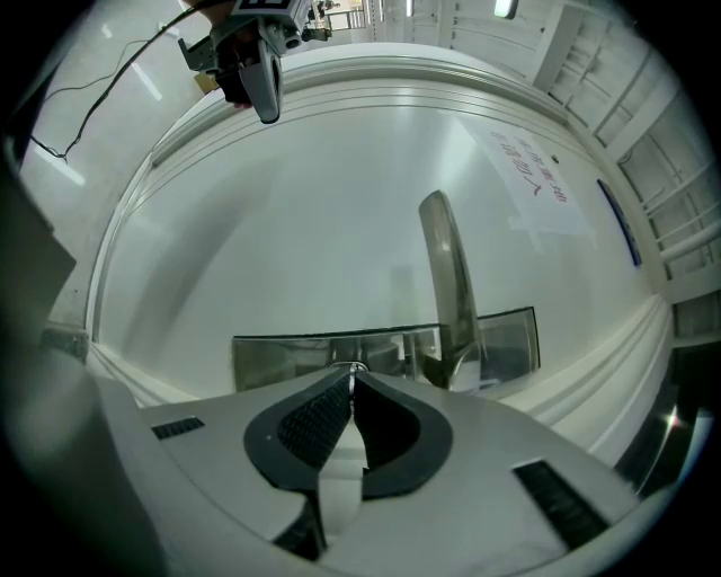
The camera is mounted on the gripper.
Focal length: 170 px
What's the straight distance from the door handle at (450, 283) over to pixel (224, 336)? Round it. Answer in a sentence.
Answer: The door handle at (450, 283) and pixel (224, 336) sit about 0.23 m from each other.
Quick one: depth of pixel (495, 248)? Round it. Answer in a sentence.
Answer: Pixel (495, 248) is at a depth of 0.17 m.
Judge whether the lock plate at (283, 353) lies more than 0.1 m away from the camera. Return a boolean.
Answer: True
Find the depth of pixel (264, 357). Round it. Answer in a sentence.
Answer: Pixel (264, 357) lies at roughly 0.15 m from the camera.
